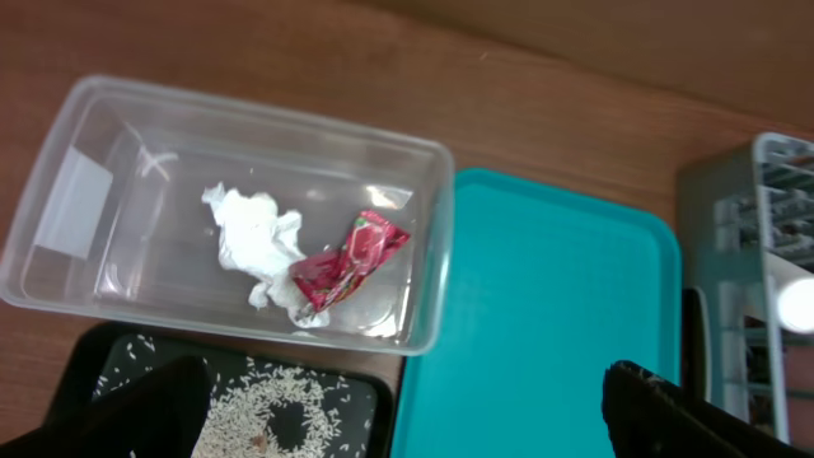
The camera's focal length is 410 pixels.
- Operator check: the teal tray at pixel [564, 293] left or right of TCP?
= right
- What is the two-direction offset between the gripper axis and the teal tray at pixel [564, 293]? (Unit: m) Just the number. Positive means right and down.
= 0.177, 0.200
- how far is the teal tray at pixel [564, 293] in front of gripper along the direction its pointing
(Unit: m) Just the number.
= 0.321
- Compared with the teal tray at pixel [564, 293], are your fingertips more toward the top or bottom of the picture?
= bottom
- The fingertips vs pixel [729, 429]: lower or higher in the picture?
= higher
